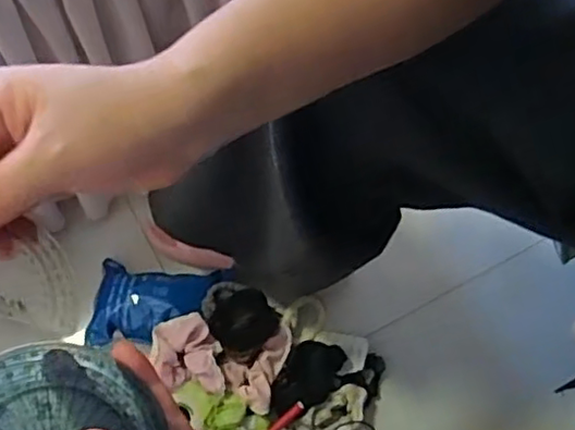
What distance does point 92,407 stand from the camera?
26.9 cm

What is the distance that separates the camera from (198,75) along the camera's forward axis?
29.5cm

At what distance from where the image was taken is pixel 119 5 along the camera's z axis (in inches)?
23.98

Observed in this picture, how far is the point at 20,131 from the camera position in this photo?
10.87 inches

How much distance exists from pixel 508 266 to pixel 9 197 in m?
0.70

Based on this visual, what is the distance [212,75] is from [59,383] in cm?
14.4

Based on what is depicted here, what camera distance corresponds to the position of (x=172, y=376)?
73.3 cm

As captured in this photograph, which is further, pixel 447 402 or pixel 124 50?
pixel 447 402

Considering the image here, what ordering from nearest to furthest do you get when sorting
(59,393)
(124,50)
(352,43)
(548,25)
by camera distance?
(59,393) < (352,43) < (548,25) < (124,50)

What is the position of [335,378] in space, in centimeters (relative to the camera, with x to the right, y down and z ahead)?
(5.5, 18.7, 76.2)

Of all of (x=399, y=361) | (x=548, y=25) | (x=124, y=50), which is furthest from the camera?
(x=399, y=361)

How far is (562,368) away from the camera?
2.650 ft

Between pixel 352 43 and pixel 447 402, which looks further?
pixel 447 402

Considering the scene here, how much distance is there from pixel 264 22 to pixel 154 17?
0.35 m

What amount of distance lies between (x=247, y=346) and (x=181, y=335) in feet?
0.24

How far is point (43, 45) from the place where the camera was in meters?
0.62

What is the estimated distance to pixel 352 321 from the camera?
2.699ft

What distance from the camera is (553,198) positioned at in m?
0.46

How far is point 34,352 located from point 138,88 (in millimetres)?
117

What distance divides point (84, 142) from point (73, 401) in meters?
0.10

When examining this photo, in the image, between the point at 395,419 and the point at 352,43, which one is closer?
the point at 352,43

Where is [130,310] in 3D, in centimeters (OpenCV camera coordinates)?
(-18.1, 11.1, 77.1)

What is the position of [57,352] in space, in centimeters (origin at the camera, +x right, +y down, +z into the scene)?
(-9.4, 5.6, 27.1)
